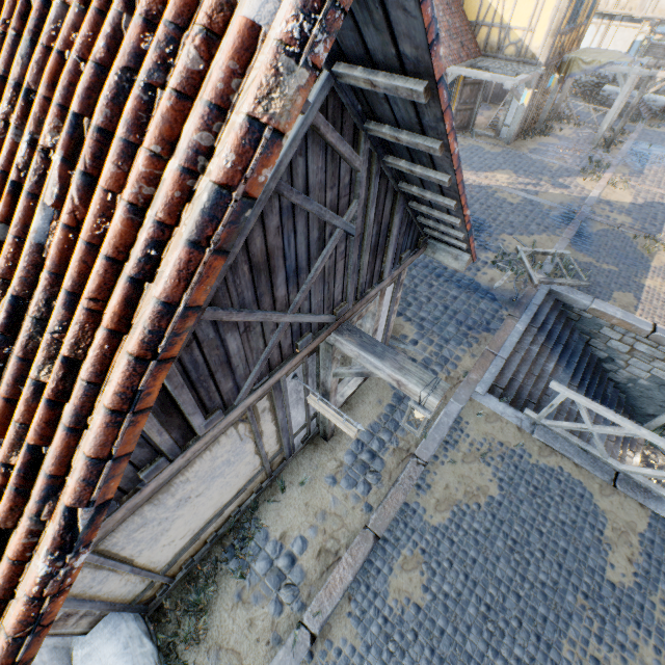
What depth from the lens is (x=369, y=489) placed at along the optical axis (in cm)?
545

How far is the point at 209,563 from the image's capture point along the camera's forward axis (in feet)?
15.3

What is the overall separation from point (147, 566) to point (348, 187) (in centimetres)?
453

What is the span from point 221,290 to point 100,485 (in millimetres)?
1236

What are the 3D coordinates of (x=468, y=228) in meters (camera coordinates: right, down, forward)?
(1.43, -1.10, 3.51)

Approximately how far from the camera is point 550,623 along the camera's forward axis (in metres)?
4.41

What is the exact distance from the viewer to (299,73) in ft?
3.29

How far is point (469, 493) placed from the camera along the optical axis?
17.9ft

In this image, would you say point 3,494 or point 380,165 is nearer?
point 3,494

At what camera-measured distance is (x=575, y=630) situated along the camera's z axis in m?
4.38

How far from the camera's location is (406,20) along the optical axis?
136 centimetres

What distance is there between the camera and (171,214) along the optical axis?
115 cm

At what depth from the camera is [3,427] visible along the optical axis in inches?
62.7

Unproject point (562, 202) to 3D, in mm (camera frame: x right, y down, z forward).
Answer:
(8463, -4795, 12227)

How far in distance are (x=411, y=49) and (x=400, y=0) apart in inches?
9.0

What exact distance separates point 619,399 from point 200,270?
12.2m

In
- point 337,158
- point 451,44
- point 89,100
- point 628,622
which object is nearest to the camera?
point 89,100

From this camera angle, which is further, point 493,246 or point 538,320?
point 493,246

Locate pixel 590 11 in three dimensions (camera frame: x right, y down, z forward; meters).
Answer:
(11.74, -14.57, 15.12)

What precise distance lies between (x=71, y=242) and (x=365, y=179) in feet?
6.77

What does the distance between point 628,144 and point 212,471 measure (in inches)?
896

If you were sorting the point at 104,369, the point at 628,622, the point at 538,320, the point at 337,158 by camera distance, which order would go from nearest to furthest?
the point at 104,369 < the point at 337,158 < the point at 628,622 < the point at 538,320

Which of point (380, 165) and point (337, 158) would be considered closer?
point (337, 158)
